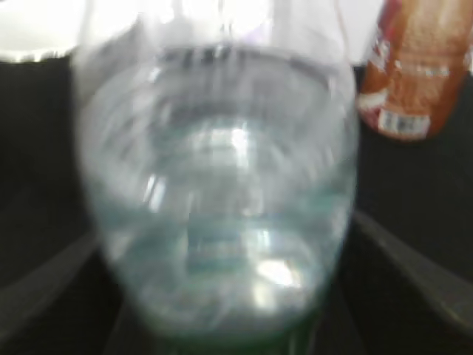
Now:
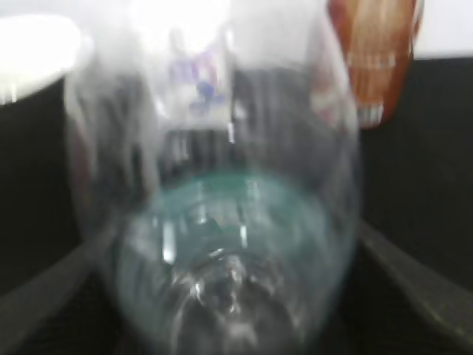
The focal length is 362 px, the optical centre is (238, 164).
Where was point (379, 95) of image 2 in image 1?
[426, 107]
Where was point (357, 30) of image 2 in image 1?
[409, 32]
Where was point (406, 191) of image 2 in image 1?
[437, 213]
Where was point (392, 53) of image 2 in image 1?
[445, 62]
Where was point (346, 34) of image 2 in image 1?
[397, 35]
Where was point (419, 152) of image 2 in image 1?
[461, 175]
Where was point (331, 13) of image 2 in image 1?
[385, 12]
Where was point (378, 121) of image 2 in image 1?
[423, 136]
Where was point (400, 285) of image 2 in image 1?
on the gripper
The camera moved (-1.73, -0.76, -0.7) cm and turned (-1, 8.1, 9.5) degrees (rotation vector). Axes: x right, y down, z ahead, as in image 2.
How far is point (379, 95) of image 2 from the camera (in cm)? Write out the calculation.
In image 1: (426, 107)
Lens distortion: small
With the camera's turn undone = (426, 107) rotated by (1, -8.1, -9.5) degrees = (354, 79)
Shift in x = 354 - 379 = -25 px
Pixels from centre = 354 - 238 = 116 px
Depth = (focal length · move right - pixels from centre · move ahead) / shift = (362 · (-1.73) - 116 · (-0.7)) / (-25) = (-626.26 - (-81.2)) / (-25) = -545.06 / (-25) = 21.8 cm
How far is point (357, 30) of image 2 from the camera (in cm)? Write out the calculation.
In image 1: (409, 32)
Lens distortion: small
With the camera's turn undone = (409, 32) rotated by (1, -8.1, -9.5) degrees = (328, 10)
Shift in x = 328 - 357 = -29 px
Pixels from centre = 328 - 238 = 90 px
Depth = (focal length · move right - pixels from centre · move ahead) / shift = (362 · (-1.73) - 90 · (-0.7)) / (-29) = (-626.26 - (-63)) / (-29) = -563.26 / (-29) = 19.4 cm
